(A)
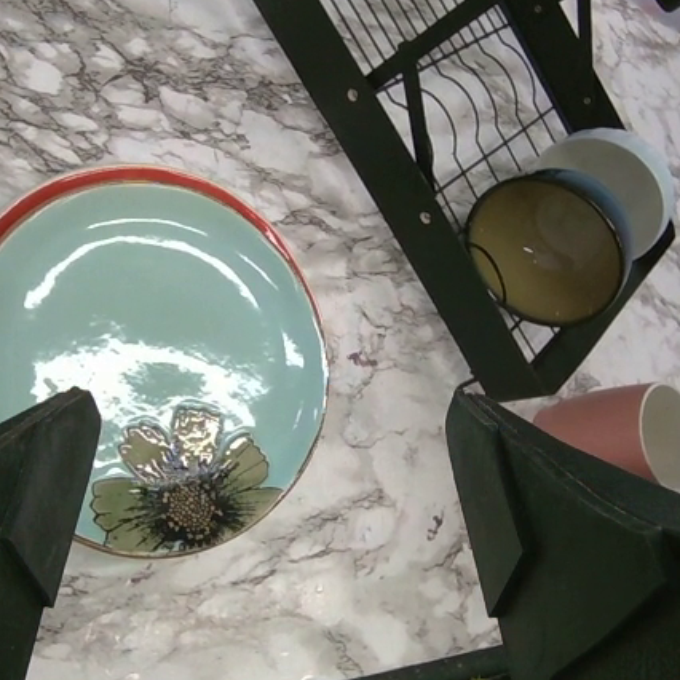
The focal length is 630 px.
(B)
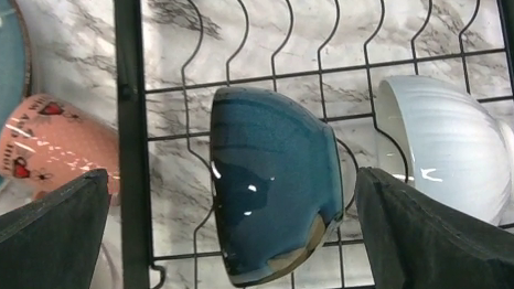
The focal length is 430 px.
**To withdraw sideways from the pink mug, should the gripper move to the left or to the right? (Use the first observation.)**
left

